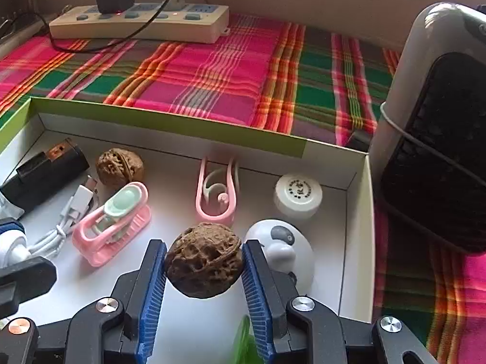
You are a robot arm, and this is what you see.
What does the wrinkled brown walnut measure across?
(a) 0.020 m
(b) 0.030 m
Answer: (b) 0.030 m
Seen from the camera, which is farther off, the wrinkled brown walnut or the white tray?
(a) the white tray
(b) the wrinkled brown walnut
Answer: (a) the white tray
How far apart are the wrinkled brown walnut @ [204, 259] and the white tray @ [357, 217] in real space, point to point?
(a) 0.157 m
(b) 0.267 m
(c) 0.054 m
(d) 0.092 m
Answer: (d) 0.092 m
